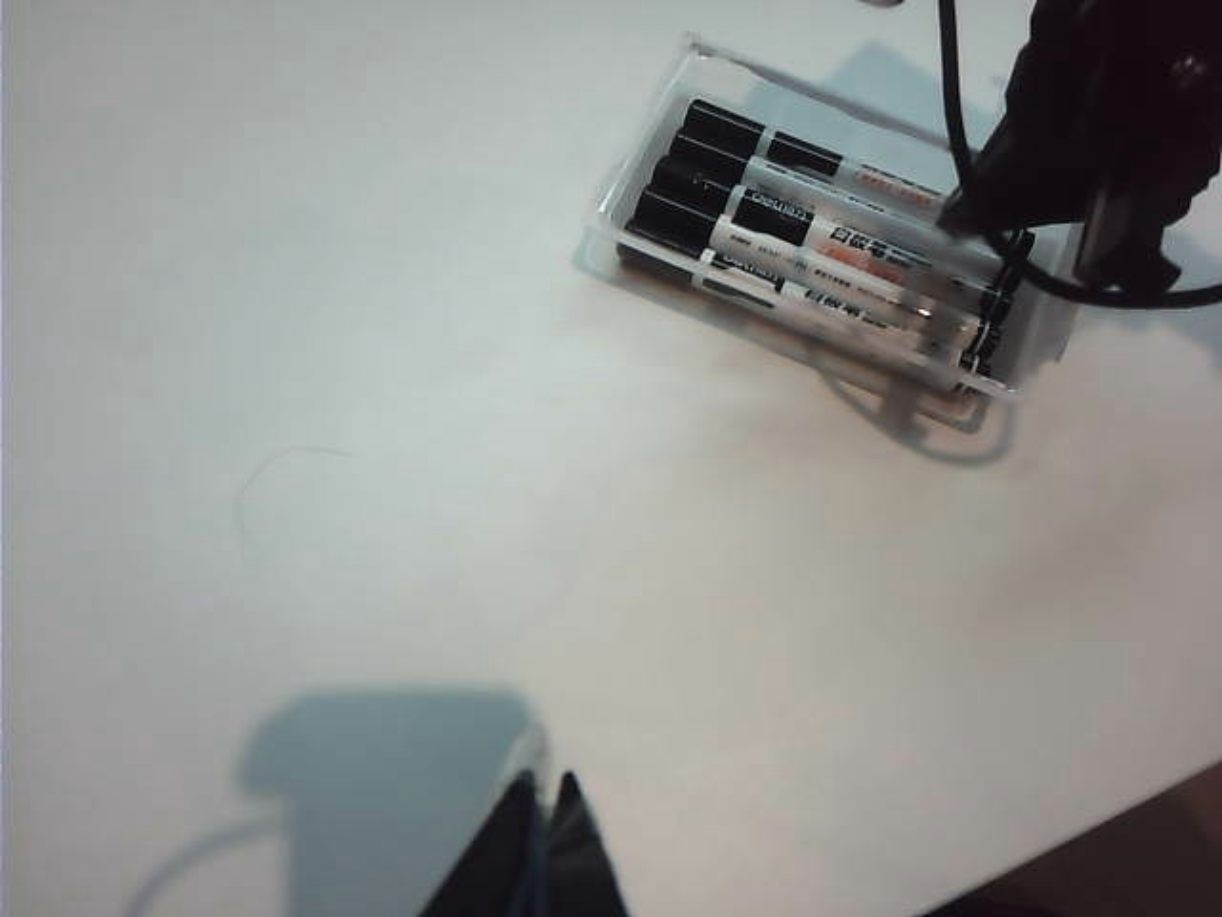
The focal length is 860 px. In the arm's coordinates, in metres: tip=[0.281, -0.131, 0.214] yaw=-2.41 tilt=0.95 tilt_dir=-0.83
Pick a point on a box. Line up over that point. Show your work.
Box: pixel (650, 144)
Going straight down, the gripper lands at: (588, 850)
Gap right in the image ~ 0.013 m
Gap up in the image ~ 0.251 m
Image right, in the arm's axes = (cos(yaw), sin(yaw)) = (cos(-2.41), sin(-2.41)) = (-0.744, -0.668)
Image up, in the arm's axes = (-sin(yaw), cos(yaw)) = (0.668, -0.744)
Move = gap right * image right + gap up * image up = 0.013 * (-0.744, -0.668) + 0.251 * (0.668, -0.744) = (0.158, -0.195) m
New position = tip + move = (0.281, -0.131) + (0.158, -0.195) = (0.439, -0.326) m
Distance to move = sqrt(0.158**2 + (-0.195)**2) = 0.251 m
Already lined up (within 0.02 m)? 0.251 >= 0.02, so no
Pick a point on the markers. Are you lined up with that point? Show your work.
Markers: pixel (802, 230)
Going straight down, the gripper lands at: (588, 850)
Gap right in the image ~ 0.072 m
Gap up in the image ~ 0.215 m
Image right, in the arm's axes = (cos(yaw), sin(yaw)) = (cos(-2.41), sin(-2.41)) = (-0.744, -0.668)
Image up, in the arm's axes = (-sin(yaw), cos(yaw)) = (0.668, -0.744)
Move = gap right * image right + gap up * image up = 0.072 * (-0.744, -0.668) + 0.215 * (0.668, -0.744) = (0.090, -0.208) m
New position = tip + move = (0.281, -0.131) + (0.090, -0.208) = (0.371, -0.339) m
Distance to move = sqrt(0.090**2 + (-0.208)**2) = 0.227 m
Lined up (within 0.02 m)? 0.227 >= 0.02, so no
